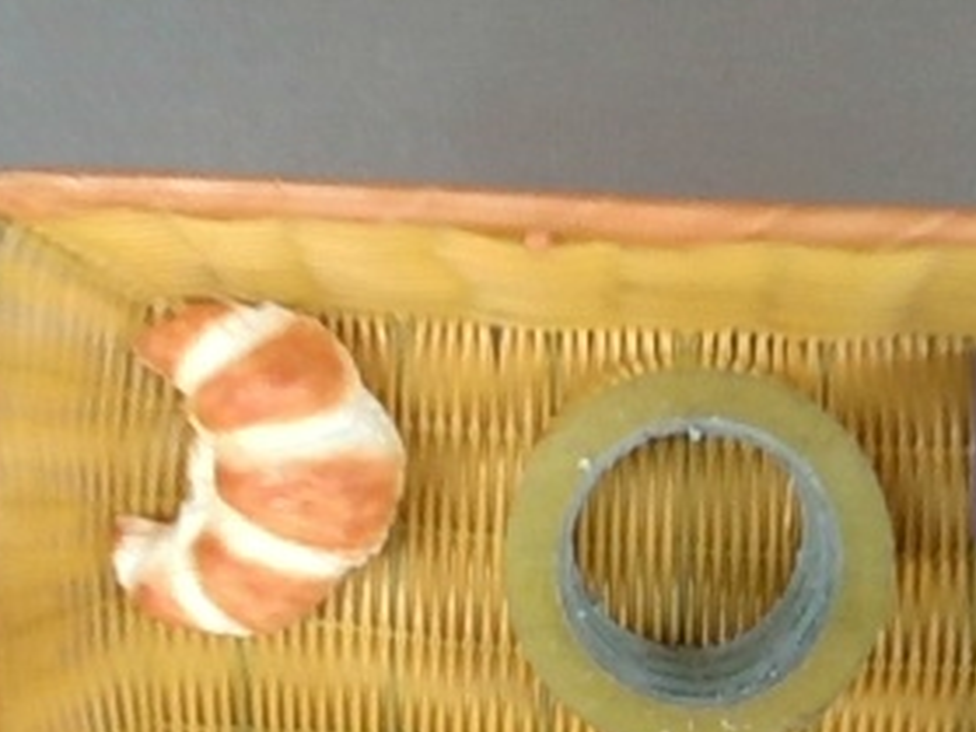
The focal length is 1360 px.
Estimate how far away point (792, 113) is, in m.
0.418
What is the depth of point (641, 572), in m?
0.435
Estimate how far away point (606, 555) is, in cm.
43.4
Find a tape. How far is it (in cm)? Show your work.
Position in the image: (676, 698)
Endpoints: (505, 562), (893, 562)
Size in the image = 893 - 505 = 388 px
Physical size ≈ 10.9 cm
Depth = focal length × physical size / size in the image = 1360 × 10.9 / 388 = 38.2 cm
